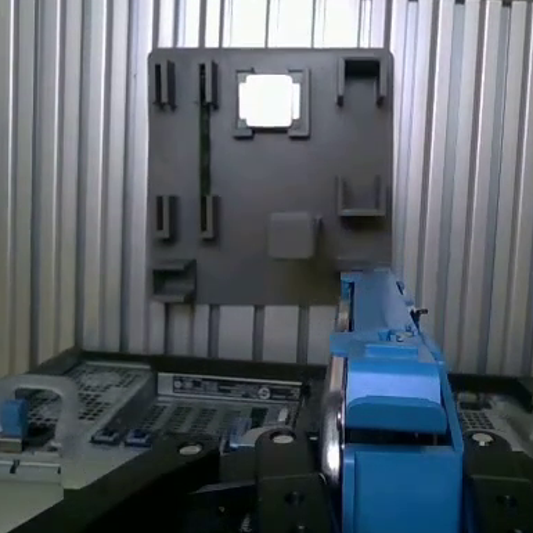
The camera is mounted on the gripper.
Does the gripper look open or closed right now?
I can't tell for sure, because its jaws aren't clearly visible in this view.

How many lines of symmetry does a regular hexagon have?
A regular hexagon has six lines of symmetry.

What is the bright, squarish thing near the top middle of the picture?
It looks like a shiny silver processor chip, held in a dark frame on the board.

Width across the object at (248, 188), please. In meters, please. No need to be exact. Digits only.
0.20

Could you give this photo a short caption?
Robot gripper facing a dark mock circuit board

